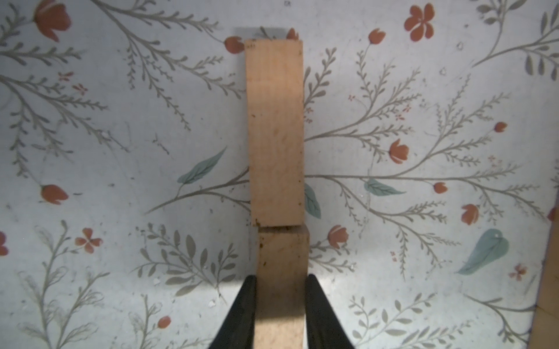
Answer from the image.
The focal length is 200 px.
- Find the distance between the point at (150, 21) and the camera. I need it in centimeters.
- The depth is 8.8 centimeters.
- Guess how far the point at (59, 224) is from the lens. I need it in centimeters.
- Depth: 9.5 centimeters.
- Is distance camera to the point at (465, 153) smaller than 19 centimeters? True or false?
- True
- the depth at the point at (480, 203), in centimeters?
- Roughly 10.9 centimeters.
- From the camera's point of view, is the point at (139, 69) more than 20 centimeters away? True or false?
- False
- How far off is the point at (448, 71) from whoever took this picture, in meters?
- That's 0.099 meters.
